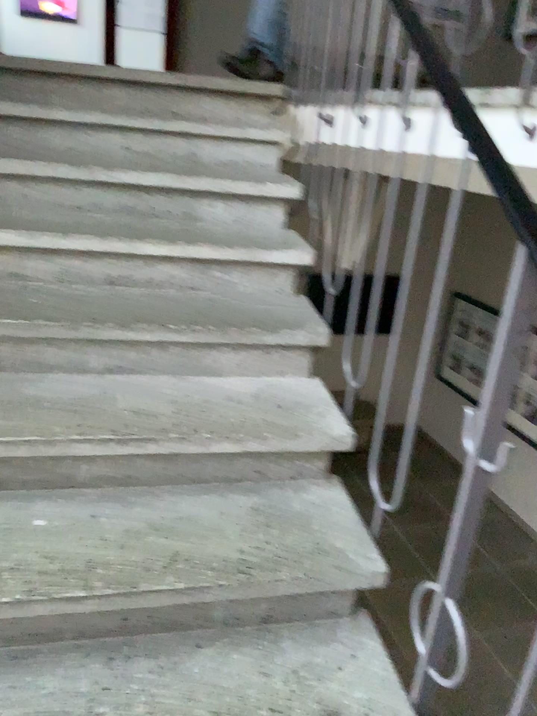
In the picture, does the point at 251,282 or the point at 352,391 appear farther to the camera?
the point at 251,282

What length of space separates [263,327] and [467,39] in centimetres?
113

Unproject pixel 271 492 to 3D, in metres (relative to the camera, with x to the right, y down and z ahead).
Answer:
(0.01, 0.35, 1.48)

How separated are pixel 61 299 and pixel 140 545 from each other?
2.49ft

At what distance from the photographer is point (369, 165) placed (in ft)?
8.73

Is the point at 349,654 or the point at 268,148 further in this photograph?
the point at 268,148

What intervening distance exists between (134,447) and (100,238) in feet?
2.67

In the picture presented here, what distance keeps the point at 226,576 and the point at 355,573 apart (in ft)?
0.90

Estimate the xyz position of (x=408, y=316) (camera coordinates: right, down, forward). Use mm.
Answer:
(308, -75, 1306)

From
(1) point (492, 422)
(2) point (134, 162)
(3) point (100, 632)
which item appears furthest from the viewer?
(2) point (134, 162)

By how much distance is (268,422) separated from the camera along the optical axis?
1.48m

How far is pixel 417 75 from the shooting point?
2205 mm

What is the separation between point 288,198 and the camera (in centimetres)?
219

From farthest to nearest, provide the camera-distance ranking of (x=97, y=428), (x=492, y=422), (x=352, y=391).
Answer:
(x=352, y=391), (x=97, y=428), (x=492, y=422)

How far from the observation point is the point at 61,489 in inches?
55.1

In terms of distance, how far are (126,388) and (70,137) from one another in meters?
1.19

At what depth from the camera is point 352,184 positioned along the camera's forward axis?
13.7ft

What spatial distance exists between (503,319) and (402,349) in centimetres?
50

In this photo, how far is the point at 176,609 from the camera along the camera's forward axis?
4.10 ft

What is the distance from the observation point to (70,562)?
1.18 meters

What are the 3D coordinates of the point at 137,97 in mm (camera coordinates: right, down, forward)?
(-542, -1048, 2479)

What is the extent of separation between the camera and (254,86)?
8.25ft

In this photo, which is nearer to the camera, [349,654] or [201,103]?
[349,654]
